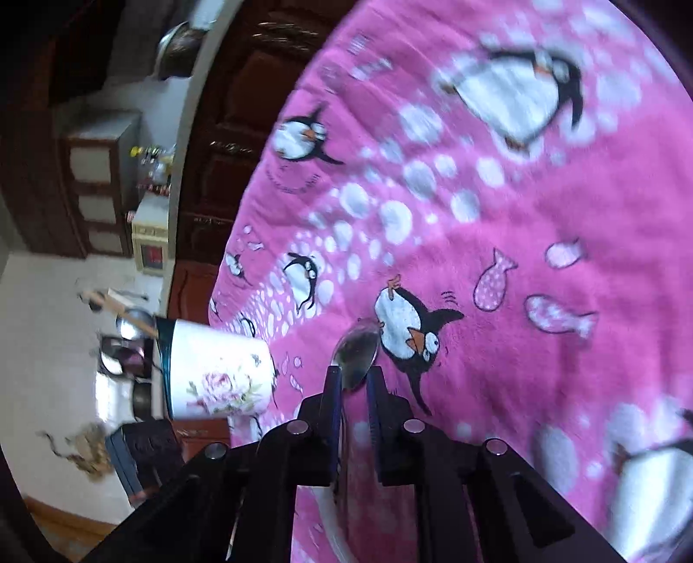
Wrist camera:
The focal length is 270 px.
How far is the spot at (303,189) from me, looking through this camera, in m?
Maybe 0.169 meters.
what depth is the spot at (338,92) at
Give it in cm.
11.4 centimeters from the camera.
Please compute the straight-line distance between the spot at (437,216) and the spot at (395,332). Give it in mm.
Roughly 55 millimeters in a straight line.
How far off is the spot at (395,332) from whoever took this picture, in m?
Maybe 0.121 meters.
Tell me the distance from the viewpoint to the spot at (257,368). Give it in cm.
Estimated at 27.3 centimeters.
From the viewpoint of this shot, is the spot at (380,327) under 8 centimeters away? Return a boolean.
False
